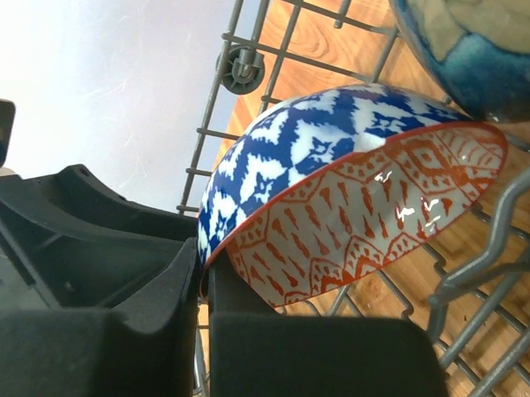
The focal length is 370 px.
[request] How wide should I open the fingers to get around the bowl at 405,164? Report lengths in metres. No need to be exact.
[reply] I'd put it at 0.08 metres.
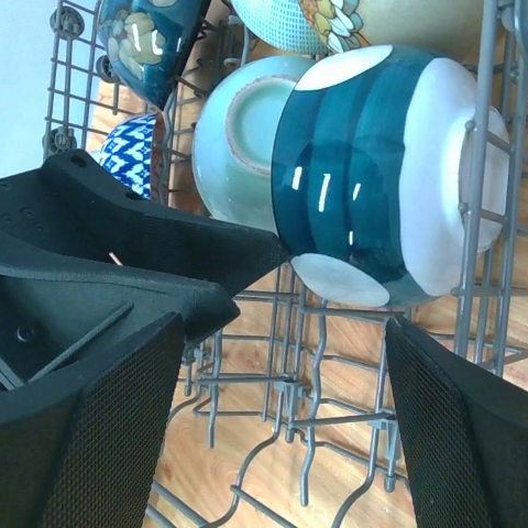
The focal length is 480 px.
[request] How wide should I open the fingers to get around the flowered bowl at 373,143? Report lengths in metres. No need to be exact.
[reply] I'd put it at 0.08 metres.
